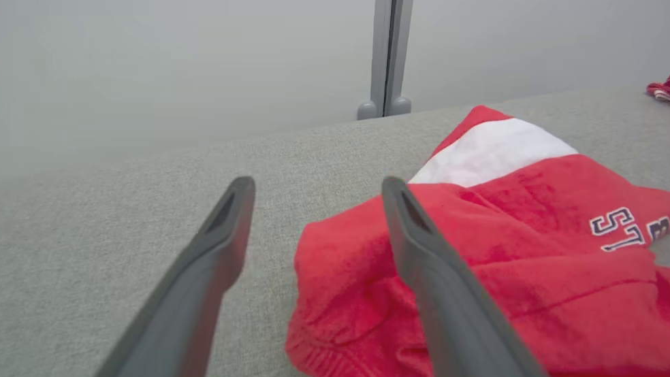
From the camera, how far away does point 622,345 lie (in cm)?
12.9

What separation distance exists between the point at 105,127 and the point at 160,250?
47.6cm

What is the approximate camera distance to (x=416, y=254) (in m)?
0.079

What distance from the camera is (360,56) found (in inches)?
23.23

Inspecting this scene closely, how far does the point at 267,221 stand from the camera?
0.234 m

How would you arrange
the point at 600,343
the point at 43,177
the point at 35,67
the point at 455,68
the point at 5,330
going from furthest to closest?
the point at 455,68
the point at 35,67
the point at 43,177
the point at 5,330
the point at 600,343

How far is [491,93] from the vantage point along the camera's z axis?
2.337 ft

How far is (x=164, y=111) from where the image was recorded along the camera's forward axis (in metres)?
0.573

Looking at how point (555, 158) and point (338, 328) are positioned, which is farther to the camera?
point (555, 158)

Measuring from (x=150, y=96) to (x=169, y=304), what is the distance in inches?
23.15

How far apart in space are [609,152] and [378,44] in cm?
41.6

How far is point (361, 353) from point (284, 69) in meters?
0.523

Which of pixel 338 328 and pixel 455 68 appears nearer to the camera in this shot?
pixel 338 328

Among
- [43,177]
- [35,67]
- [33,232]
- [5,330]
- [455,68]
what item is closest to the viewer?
[5,330]

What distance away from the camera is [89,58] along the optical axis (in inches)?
19.29

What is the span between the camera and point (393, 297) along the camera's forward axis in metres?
0.141

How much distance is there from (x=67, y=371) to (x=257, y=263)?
103 mm

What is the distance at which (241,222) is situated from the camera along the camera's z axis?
87mm

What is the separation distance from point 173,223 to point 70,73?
449 mm

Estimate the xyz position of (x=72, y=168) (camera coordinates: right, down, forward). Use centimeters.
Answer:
(-25.3, -1.9, 31.3)

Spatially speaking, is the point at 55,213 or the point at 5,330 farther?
the point at 55,213

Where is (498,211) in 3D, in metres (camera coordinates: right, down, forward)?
(0.084, 0.012, 0.175)

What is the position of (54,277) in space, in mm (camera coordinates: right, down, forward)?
(-175, 56, 206)
